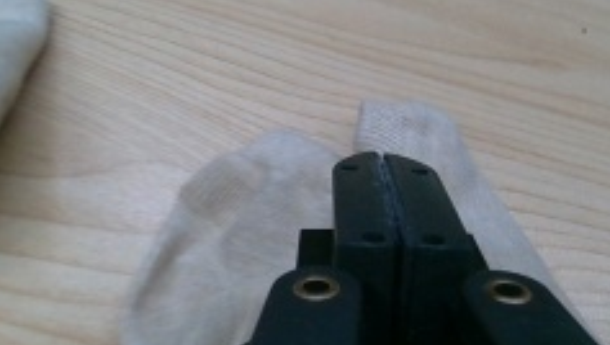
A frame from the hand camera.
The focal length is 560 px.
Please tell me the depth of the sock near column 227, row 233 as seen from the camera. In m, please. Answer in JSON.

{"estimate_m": 0.145}

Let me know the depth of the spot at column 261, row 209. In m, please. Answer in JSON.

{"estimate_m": 0.149}

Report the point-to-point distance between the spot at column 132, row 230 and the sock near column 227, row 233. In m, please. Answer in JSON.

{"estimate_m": 0.028}

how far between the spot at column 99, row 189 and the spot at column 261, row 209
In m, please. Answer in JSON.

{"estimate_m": 0.048}

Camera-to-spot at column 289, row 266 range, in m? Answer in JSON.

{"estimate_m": 0.140}

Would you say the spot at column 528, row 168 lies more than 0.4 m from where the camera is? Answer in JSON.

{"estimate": false}

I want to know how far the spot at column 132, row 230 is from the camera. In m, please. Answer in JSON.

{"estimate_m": 0.154}

